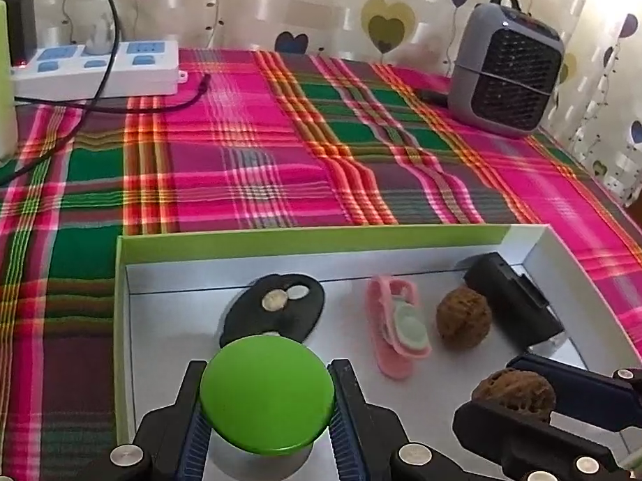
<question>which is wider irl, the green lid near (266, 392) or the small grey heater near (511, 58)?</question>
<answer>the small grey heater</answer>
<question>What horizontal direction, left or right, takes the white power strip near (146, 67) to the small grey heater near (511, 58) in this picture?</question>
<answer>right</answer>
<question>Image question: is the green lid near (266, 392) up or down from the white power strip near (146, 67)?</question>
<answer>down</answer>
